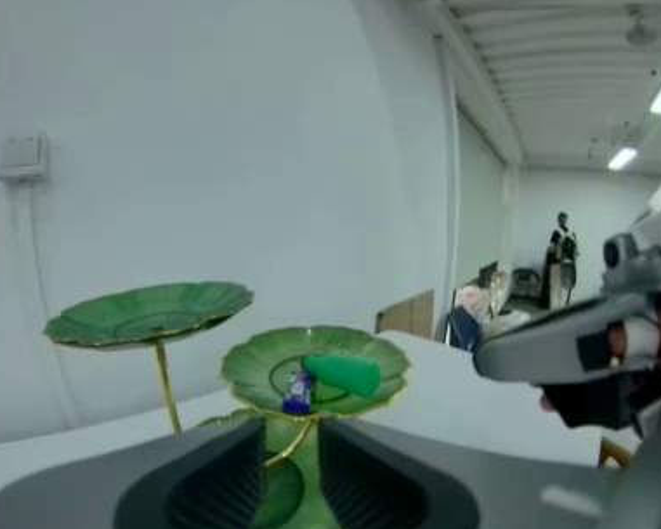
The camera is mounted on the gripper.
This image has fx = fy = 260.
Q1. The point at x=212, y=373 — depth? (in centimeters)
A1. 56.1

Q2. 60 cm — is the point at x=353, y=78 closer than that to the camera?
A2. no

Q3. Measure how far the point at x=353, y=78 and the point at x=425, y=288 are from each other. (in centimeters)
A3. 111.6

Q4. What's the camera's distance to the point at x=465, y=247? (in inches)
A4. 109.5

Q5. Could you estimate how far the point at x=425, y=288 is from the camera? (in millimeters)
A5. 1494

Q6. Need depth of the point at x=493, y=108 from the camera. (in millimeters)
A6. 2591

